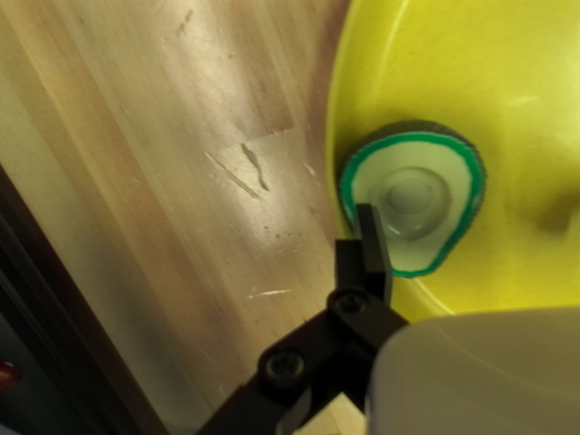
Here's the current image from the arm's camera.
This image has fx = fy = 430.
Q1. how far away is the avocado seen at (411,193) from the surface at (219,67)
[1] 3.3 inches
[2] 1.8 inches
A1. 1

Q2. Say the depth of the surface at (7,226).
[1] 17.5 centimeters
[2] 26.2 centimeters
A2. 1

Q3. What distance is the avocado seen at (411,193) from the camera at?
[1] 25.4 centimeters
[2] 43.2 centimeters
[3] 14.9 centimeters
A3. 3

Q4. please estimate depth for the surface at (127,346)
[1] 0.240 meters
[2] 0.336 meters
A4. 1

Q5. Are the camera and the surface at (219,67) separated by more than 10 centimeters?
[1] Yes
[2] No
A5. 1

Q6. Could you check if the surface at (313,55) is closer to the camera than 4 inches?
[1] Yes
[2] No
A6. 2

